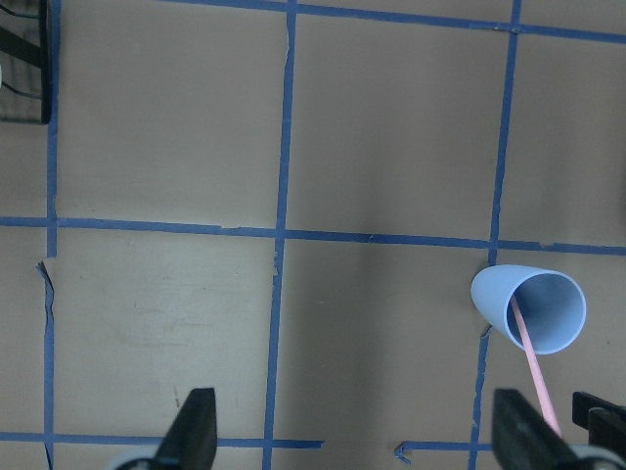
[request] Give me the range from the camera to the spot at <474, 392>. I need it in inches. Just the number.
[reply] 20.6
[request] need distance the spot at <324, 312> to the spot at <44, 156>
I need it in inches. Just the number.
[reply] 13.3
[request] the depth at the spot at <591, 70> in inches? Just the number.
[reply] 19.7
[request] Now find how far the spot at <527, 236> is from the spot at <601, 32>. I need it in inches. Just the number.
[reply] 9.4
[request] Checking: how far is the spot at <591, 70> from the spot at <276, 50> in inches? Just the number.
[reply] 13.7
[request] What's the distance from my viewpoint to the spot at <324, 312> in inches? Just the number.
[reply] 19.8
